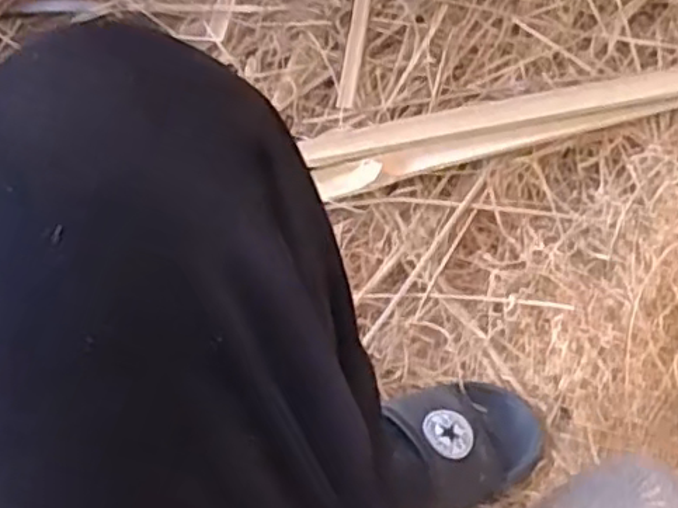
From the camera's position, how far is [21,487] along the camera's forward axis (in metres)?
0.253

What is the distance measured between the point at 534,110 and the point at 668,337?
9.39 inches

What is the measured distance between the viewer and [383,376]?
2.409ft

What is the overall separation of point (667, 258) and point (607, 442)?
16.3 cm

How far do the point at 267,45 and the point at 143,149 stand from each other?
2.073 ft

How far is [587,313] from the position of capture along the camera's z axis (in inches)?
26.97

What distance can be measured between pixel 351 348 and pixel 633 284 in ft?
1.073

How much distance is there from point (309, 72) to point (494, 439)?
0.405 meters

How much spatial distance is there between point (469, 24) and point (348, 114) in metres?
0.154

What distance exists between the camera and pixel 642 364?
2.134 feet

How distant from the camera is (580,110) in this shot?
70.8 cm

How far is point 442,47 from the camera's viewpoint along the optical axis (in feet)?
2.564

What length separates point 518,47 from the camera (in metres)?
0.771

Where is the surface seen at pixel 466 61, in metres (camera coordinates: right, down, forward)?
(0.130, -0.194, 0.774)

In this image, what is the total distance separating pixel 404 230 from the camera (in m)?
0.743

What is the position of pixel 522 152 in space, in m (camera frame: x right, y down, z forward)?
(0.177, -0.098, 0.733)

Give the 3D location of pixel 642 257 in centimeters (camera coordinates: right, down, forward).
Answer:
(26.3, 0.3, 65.4)

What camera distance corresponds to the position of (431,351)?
2.423 feet
